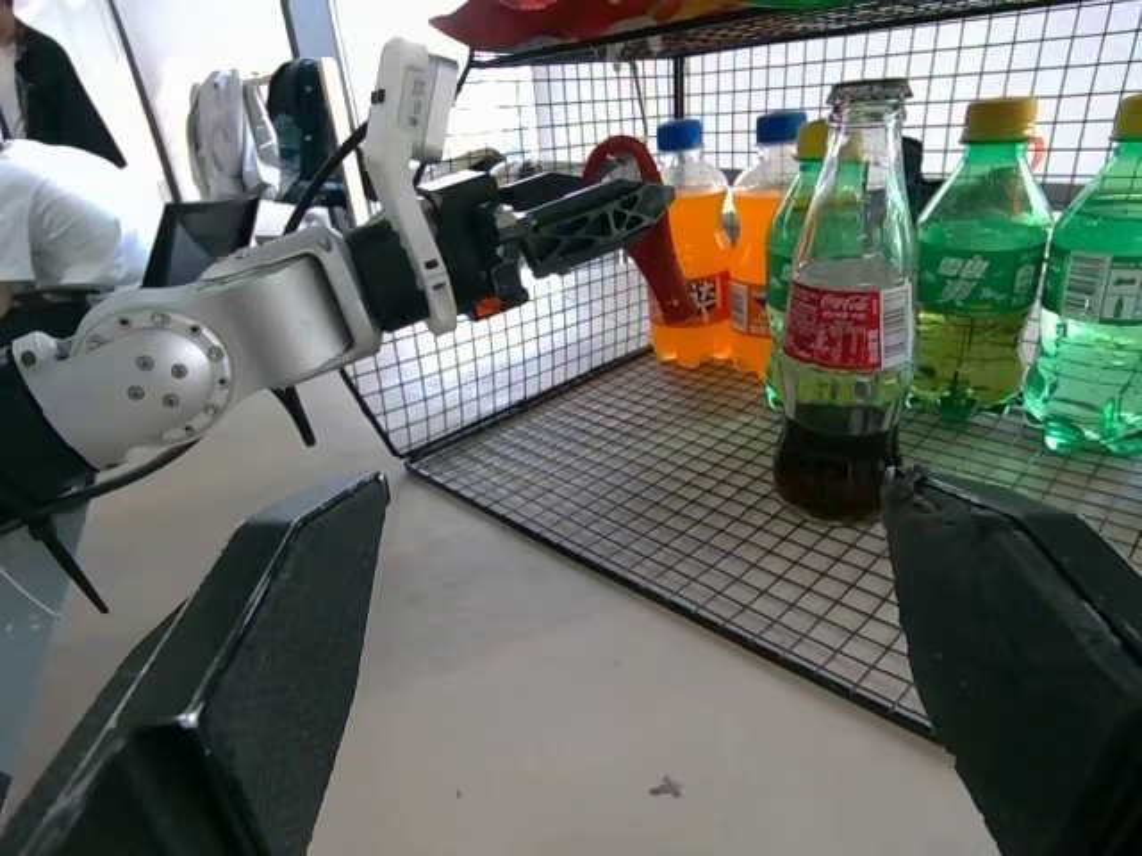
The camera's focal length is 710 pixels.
To put a marker next to the red handle near <652, 254> on the side nearest the bottle near <850, 316>, should it go on the left or right of the red handle near <652, 254> in the photo?
right
Tapping the bottle near <850, 316> on its left side as the camera sees it: will that move the bottle near <850, 316> away from the red handle near <652, 254>?
yes
